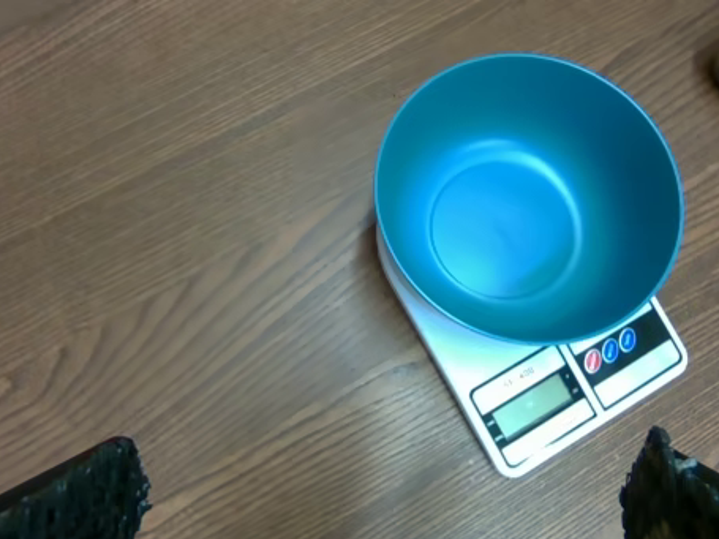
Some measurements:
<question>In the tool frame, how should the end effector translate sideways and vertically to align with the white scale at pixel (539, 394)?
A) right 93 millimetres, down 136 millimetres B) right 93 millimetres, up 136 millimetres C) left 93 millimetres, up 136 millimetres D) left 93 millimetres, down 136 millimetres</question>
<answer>A)</answer>
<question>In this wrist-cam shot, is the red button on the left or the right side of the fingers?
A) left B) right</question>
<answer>B)</answer>
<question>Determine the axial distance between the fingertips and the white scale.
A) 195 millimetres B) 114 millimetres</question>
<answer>A)</answer>
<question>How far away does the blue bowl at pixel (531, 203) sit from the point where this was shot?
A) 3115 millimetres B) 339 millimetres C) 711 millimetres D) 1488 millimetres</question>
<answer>B)</answer>
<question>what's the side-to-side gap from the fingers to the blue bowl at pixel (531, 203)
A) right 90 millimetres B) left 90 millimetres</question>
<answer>A)</answer>
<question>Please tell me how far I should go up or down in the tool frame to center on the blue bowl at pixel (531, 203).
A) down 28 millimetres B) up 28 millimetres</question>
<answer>A)</answer>
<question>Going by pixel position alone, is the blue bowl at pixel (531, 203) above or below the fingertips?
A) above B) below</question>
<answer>A)</answer>
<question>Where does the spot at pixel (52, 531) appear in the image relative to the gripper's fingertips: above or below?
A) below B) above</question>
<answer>A)</answer>
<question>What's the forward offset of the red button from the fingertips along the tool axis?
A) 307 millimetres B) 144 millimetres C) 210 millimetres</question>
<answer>C)</answer>
